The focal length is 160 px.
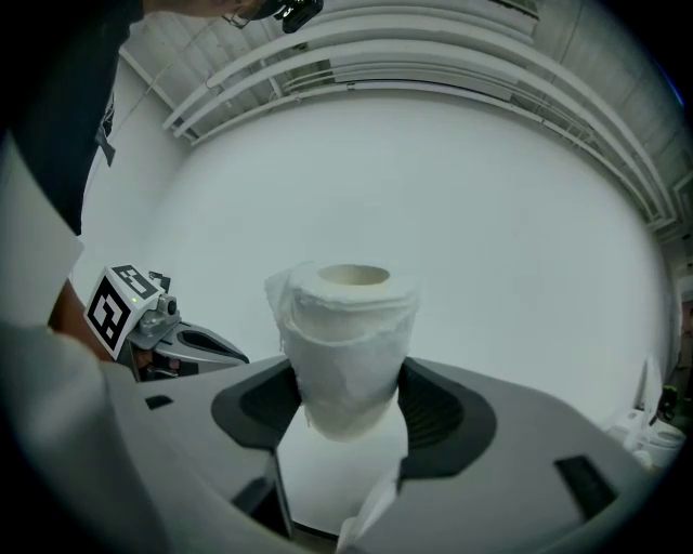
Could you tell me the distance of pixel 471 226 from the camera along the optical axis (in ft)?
1.54

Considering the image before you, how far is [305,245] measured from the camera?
54.3cm

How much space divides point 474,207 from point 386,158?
40.3 cm

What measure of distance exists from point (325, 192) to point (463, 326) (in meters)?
0.66

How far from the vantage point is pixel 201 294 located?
58.4 cm

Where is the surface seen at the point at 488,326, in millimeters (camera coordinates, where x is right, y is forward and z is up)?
(415, 396, -144)

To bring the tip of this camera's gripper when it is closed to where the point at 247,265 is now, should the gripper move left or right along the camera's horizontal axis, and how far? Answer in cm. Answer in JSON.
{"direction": "left", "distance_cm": 39.0}

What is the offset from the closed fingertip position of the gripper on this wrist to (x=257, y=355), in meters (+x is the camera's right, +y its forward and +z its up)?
(-0.315, 0.381, -0.212)

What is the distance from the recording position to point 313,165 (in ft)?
2.08

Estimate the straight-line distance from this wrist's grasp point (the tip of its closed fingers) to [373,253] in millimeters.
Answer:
421

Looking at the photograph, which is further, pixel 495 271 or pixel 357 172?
pixel 357 172

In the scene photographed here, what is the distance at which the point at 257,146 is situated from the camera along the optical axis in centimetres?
74.1

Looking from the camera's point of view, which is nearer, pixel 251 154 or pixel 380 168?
pixel 380 168

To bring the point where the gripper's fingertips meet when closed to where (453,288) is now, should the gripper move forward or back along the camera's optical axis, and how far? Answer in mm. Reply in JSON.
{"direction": "forward", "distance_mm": 332}

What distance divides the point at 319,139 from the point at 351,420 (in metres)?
1.00

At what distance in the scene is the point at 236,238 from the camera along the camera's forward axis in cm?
61.1

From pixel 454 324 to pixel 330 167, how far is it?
2.450ft

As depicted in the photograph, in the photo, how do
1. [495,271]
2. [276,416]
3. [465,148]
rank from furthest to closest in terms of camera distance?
[465,148] → [495,271] → [276,416]

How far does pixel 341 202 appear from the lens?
56.3 centimetres

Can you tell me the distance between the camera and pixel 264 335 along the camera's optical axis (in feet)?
1.63

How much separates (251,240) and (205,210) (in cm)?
50.6

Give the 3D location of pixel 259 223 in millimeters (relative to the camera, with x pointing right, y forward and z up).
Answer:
(-377, 605, 227)

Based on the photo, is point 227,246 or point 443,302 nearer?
point 443,302

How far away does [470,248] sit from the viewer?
456 millimetres

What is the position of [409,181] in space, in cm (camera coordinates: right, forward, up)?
(22.3, 54.5, 36.7)

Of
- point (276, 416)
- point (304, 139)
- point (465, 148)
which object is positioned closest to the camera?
point (276, 416)

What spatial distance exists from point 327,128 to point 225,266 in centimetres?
86.4
